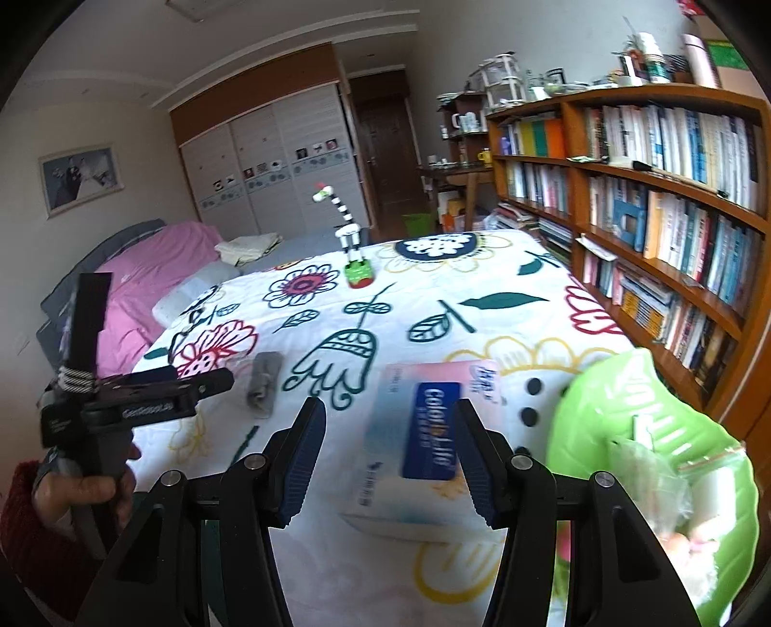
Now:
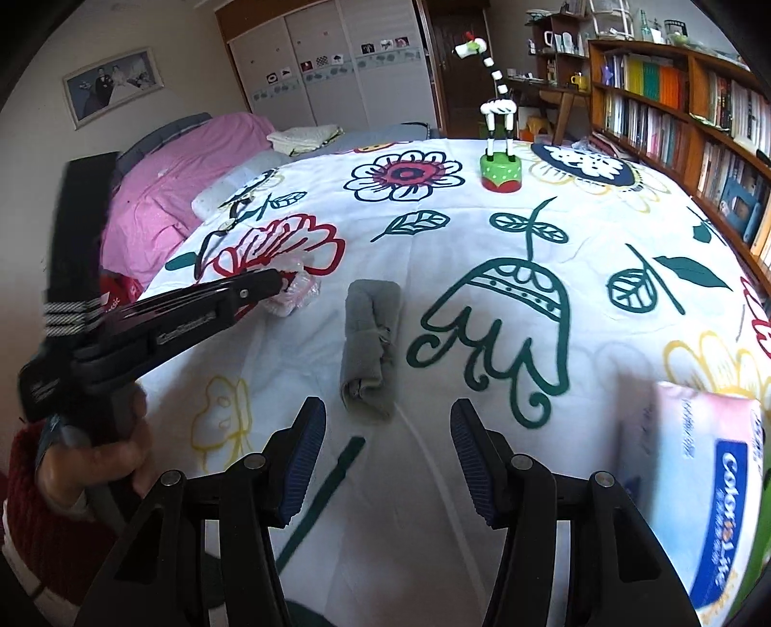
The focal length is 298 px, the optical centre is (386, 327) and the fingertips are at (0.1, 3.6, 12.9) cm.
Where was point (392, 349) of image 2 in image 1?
[274, 384]
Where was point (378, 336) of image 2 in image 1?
[265, 376]
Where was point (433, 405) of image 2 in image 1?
[291, 406]
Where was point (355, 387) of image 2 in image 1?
[251, 397]
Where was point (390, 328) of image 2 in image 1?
[272, 374]
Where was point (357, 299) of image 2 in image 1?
[258, 361]
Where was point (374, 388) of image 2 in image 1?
[261, 398]
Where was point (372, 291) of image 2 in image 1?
[266, 357]
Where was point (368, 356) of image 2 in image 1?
[258, 384]
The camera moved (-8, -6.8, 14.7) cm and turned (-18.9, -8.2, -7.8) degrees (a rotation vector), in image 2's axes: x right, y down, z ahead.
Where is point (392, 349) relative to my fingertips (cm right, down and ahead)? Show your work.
Match in image 1: (274, 384)
Lens distortion: small
Without the rotation = (274, 384) rotated by (18.9, 8.2, 7.8) degrees = (321, 272)
Disparity in y = 272 - 349 = -77 px
Pixels from centre = 272 - 327 = -55 px
Depth = (focal length · move down - pixels from centre · move ahead) / disparity = (298 · (-6.8) - (-55) · 14.7) / (-77) = (-2026.4 - (-808.5)) / (-77) = -1217.9 / (-77) = 15.8 cm
Right of the camera = (x - centre x) · depth / focal length = (392 - 386) · 15.8 / 298 = 0.3 cm
Down from the camera = (y - centre y) · depth / focal length = (349 - 327) · 15.8 / 298 = 1.2 cm
Offset = (right, down, depth) - fingertips = (0.3, 1.2, 15.8) - (0.1, 3.6, 12.9) = (0.2, -2.4, 2.9) cm
If I closed now, would that point be between the fingertips? no
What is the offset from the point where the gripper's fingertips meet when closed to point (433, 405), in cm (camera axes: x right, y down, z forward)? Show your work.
Match in image 1: (291, 406)
Lens distortion: small
Without the rotation = (291, 406) rotated by (18.9, 8.2, 7.8) degrees = (335, 295)
Disparity in y = 295 - 405 = -110 px
Pixels from centre = 295 - 327 = -32 px
Depth = (focal length · move down - pixels from centre · move ahead) / disparity = (298 · (-6.8) - (-32) · 14.7) / (-110) = (-2026.4 - (-470.4)) / (-110) = -1556 / (-110) = 14.1 cm
Right of the camera ≈ 2.3 cm
Down from the camera ≈ 3.9 cm
Offset = (right, down, depth) - fingertips = (2.3, 3.9, 14.1) - (0.1, 3.6, 12.9) = (2.2, 0.3, 1.2) cm
If I closed now, would that point be between the fingertips? maybe
